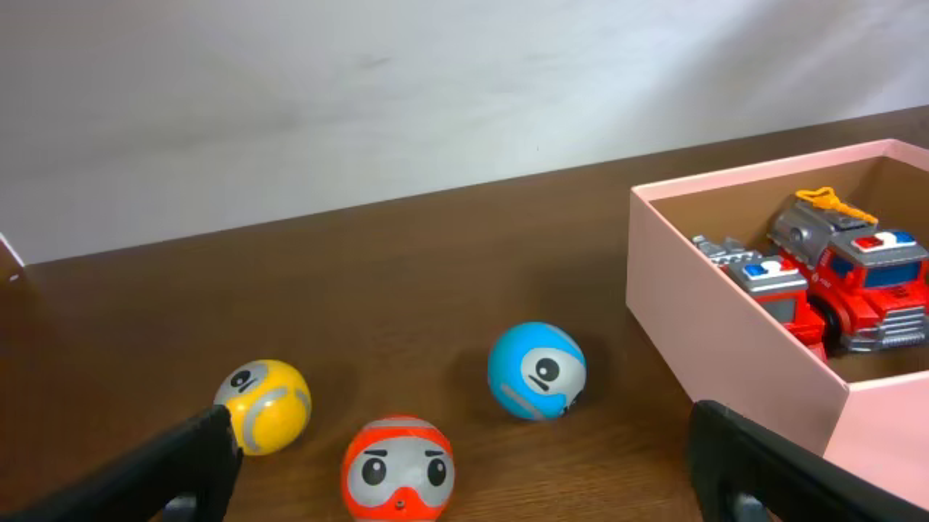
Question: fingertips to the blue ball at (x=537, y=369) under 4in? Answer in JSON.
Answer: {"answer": false}

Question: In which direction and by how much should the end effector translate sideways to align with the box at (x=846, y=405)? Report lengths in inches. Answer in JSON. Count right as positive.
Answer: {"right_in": 5.4}

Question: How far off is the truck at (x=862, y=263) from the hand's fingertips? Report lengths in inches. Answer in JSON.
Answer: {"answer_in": 11.5}

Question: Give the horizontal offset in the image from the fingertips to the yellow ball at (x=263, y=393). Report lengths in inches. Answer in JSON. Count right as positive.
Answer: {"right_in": -4.7}

